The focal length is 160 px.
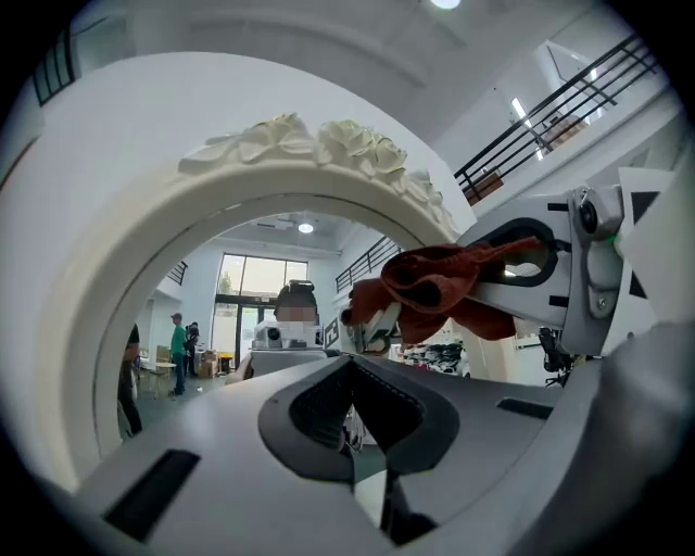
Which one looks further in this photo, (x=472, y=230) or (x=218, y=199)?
(x=472, y=230)

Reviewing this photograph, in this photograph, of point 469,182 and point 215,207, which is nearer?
point 215,207

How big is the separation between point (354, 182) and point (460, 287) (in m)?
0.131

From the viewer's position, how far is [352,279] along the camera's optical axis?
5.830 metres

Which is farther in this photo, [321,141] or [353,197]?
[353,197]

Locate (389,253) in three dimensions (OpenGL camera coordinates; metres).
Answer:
(1.036, 0.584, -4.263)

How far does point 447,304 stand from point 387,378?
5.5cm

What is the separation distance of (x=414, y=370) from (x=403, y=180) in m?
0.178

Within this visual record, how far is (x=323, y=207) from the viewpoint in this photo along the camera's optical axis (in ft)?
0.560

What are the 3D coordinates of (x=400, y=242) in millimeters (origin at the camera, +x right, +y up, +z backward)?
(68, 45, -216)

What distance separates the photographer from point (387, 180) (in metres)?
0.156

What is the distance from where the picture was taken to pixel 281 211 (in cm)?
15.1

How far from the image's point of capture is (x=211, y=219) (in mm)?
102

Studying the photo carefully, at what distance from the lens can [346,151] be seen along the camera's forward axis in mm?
132

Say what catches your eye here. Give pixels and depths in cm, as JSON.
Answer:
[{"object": "cloth", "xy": [441, 288], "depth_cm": 9.0}]

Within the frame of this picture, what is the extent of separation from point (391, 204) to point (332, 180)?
70 mm

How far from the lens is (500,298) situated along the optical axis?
9.2 cm

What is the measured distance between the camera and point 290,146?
0.357 feet
